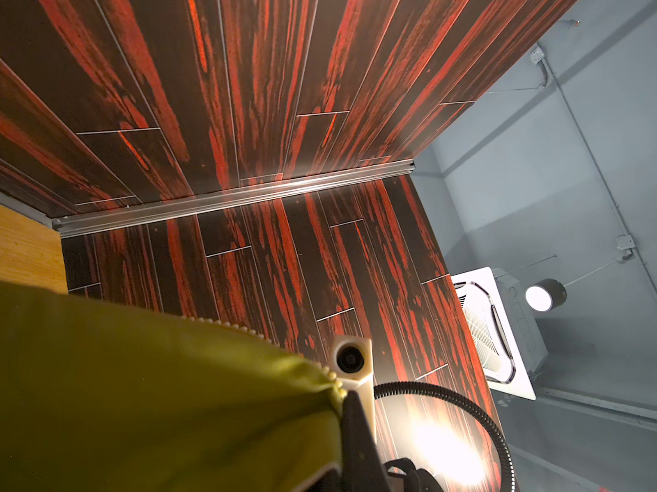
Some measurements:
(1) For this photo, is the spot at <445, 53> or the spot at <649, 33> closer to the camera?
Solution: the spot at <445, 53>
(2) the depth at the spot at <311, 210>? Roughly is fine.
Solution: 0.81 m
(3) What distance separates the spot at <441, 83> from the camera? Roughly is fine.
Solution: 0.55 m
(4) Let me know the depth of the spot at <180, 258>. Roughly is fine.
Solution: 0.69 m
(5) Range to the spot at <421, 216>? Roughly is fine.
Solution: 0.90 m
(6) Is distance camera to the spot at <384, 16> smaller than 0.15 m? Write 1 for yes and 0 for no.
Solution: 0
(7) What is the direct line distance between the spot at <445, 53> and the spot at <180, 258>? Roughly is fine.
Solution: 0.69 m
(8) Give an estimate of the distance between the spot at <421, 216> and the spot at <441, 83>. Roughly is fine.
Solution: 0.42 m
